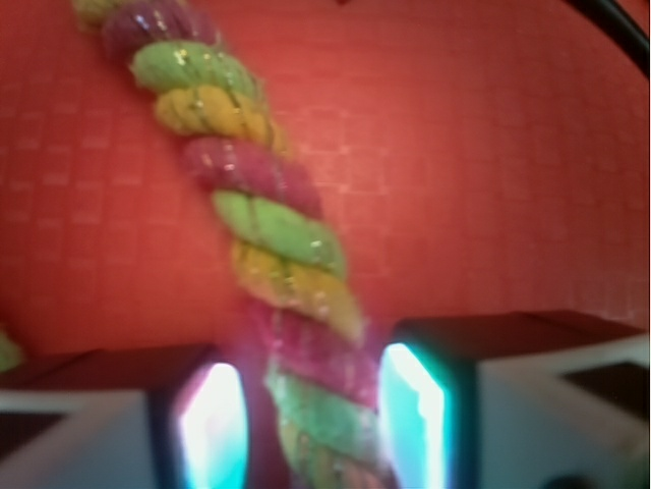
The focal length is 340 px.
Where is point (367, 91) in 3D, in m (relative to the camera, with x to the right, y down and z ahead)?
(0.013, -0.034, 0.071)

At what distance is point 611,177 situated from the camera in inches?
2.84

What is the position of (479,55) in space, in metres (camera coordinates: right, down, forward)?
(0.039, -0.044, 0.073)

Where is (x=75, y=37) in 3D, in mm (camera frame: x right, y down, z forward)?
(-53, -48, 70)

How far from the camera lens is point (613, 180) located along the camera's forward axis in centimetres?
7.2

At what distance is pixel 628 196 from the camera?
0.072 meters

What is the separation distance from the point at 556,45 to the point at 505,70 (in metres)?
0.018

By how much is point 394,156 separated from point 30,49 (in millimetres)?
87

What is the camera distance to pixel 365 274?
6.7 cm

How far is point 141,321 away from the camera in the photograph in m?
0.064

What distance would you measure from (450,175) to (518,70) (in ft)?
0.105

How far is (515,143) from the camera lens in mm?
72

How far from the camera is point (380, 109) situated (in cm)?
7.1

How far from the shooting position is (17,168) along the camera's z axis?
6.7 cm

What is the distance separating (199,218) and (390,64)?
53 millimetres

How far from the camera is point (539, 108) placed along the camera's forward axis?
0.239 ft
